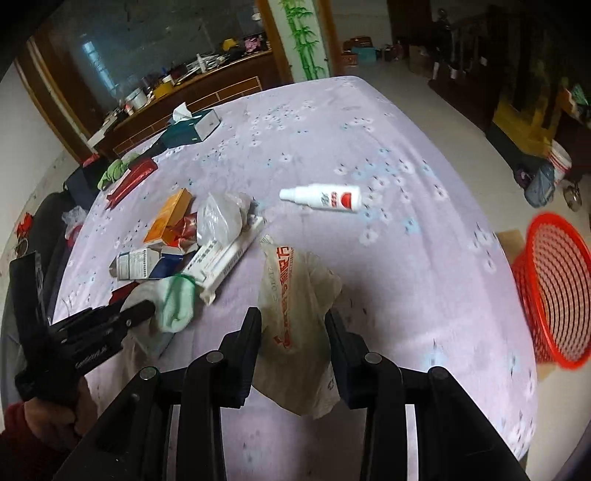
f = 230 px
- Can you tell how far the plastic bag near 296,315 is from the camera, in cm?
- It's 11.3 centimeters away.
- Let me know the depth of the tabletop near 369,148. (Unit: cm)
- Maybe 30.6 centimeters.
- Taking the point at 399,379 as the reference, how far behind it is the point at 250,345 in depth, in cm?
- The point at 250,345 is farther by 2.7 centimeters.
- Which of the two, the point at 460,375 or the point at 181,106, is further from the camera?
- The point at 181,106, it's more distant.
